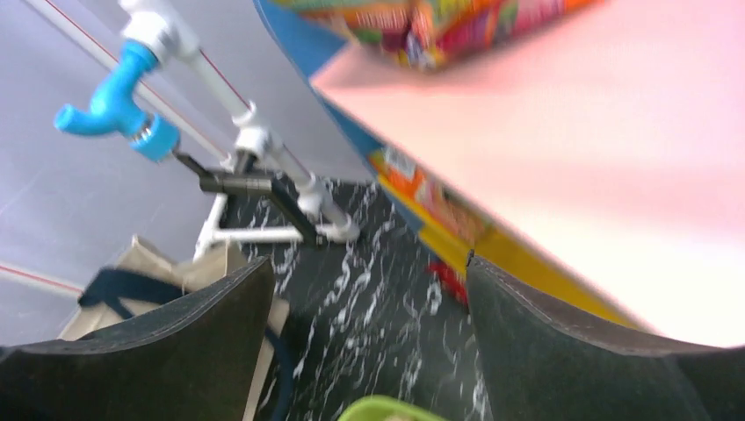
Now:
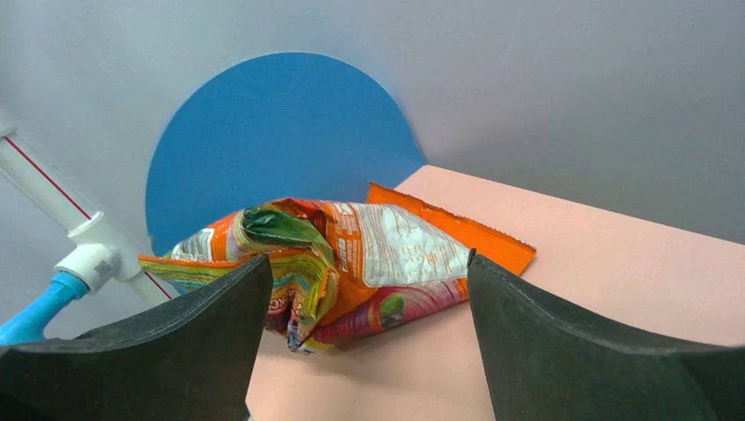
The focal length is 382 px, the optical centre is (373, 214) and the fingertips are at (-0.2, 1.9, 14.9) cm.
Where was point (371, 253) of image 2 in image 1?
out of view
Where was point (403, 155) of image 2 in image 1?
out of view
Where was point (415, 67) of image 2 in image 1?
out of view
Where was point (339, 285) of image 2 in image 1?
out of view
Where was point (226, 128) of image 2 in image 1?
out of view
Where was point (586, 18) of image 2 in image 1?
out of view
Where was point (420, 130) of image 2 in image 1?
out of view
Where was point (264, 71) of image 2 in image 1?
out of view
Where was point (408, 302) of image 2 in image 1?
[521, 9]
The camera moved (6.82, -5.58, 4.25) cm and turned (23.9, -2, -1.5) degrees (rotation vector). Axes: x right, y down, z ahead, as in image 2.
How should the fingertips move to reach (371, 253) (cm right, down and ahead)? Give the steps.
In image 1: out of view, so can't triangulate
Depth ≈ 17.0 cm
Right of the camera = (x - centre x) · depth / focal length = (371 - 373) · 17.0 / 382 = -0.1 cm
Down from the camera = (y - centre y) · depth / focal length = (253 - 214) · 17.0 / 382 = 1.7 cm
From the fingertips = (right, down, depth) - fingertips = (-0.1, 1.7, 17.0) - (-0.2, 1.9, 14.9) = (0.1, -0.2, 2.1) cm
Would closing now pinch that exact spot? maybe
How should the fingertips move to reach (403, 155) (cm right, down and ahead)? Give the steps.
In image 1: out of view, so can't triangulate
Depth ≈ 30.5 cm
Right of the camera = (x - centre x) · depth / focal length = (403 - 373) · 30.5 / 382 = 2.4 cm
Down from the camera = (y - centre y) · depth / focal length = (155 - 214) · 30.5 / 382 = -4.7 cm
From the fingertips = (right, down, depth) - fingertips = (2.4, -4.7, 30.5) - (-0.2, 1.9, 14.9) = (2.6, -6.6, 15.6) cm
Would closing now pinch that exact spot? no
